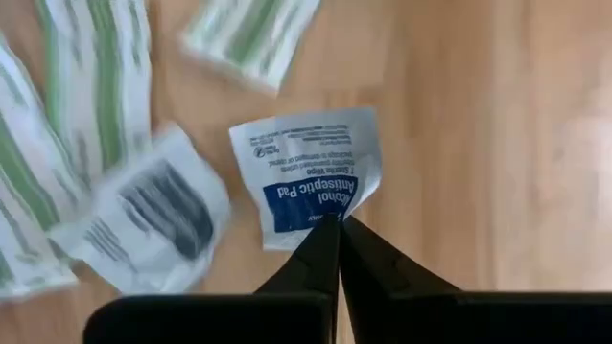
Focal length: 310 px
The real-world distance between point <4, 145> and point <222, 52> is approximately 8.2 cm.
The range from the camera to point <4, 145> is 10.8 cm.
Depth comparison of point <72, 309> and point <218, 304>: the farther is point <72, 309>.
Point <293, 216> appears at a camera distance of 10.8 cm.
